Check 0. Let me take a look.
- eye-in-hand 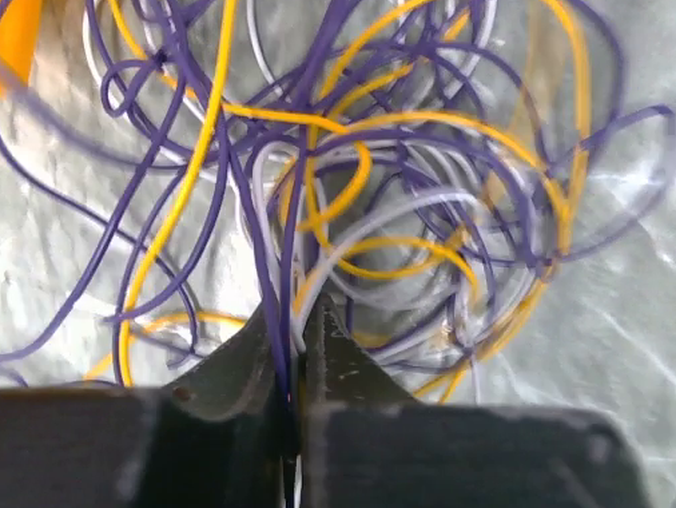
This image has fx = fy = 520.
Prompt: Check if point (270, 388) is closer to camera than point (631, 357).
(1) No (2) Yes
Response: 2

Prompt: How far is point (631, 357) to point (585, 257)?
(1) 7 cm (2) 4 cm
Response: 2

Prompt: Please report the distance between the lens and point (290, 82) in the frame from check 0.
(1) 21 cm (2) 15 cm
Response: 2

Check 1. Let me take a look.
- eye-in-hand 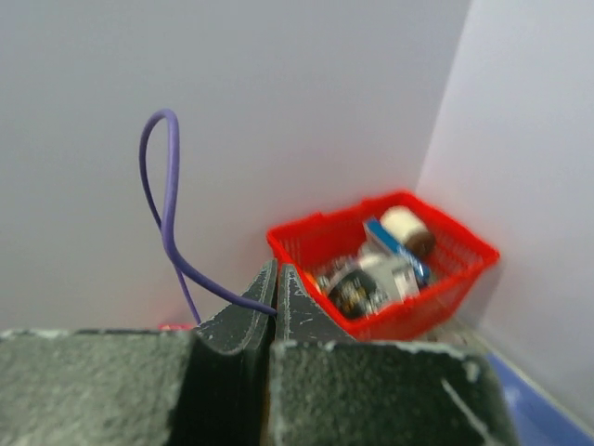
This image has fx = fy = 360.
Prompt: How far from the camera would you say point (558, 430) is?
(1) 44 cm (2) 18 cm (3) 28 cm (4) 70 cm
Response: 4

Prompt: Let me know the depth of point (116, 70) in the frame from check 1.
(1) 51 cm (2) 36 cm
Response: 1

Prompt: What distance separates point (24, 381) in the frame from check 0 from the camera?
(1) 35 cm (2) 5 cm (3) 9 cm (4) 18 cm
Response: 4

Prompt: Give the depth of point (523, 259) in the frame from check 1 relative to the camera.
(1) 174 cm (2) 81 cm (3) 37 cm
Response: 2

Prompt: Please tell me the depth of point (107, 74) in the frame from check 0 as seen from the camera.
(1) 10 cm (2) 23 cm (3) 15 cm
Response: 3

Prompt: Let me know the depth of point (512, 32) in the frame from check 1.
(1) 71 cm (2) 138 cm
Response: 1

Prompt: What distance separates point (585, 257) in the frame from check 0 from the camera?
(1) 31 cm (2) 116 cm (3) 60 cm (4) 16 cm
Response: 4

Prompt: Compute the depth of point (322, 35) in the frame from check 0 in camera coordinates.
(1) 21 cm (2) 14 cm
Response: 2

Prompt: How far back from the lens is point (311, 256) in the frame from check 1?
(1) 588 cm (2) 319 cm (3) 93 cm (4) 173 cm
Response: 3

